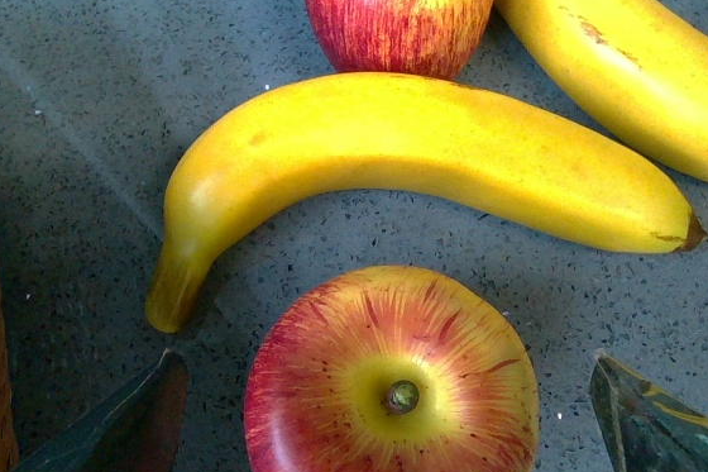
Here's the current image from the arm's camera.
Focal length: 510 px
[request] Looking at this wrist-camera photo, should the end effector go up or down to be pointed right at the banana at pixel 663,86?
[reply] Up.
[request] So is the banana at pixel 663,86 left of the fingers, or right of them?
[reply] Right.
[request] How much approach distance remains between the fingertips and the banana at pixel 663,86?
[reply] 0.104 m.
